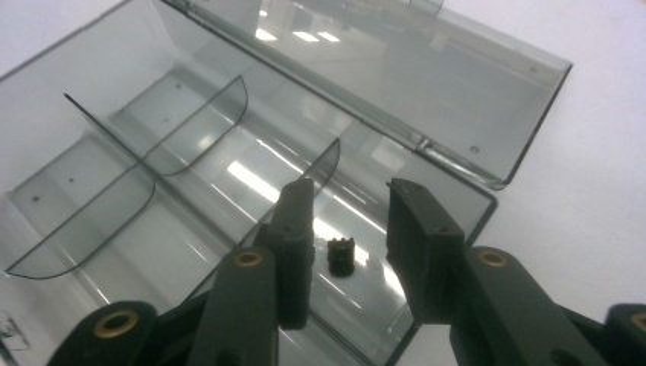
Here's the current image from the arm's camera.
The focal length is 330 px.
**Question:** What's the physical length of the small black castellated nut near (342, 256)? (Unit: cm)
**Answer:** It comes to about 1.6 centimetres.

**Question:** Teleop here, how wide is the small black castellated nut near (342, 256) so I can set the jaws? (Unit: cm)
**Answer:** About 1.1 centimetres, judging by the image.

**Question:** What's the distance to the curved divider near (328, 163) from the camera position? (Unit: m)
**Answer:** Roughly 0.143 metres.

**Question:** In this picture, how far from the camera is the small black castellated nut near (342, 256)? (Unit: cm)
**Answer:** 13.6 centimetres.

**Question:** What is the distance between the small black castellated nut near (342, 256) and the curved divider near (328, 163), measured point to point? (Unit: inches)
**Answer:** approx 1.6 inches

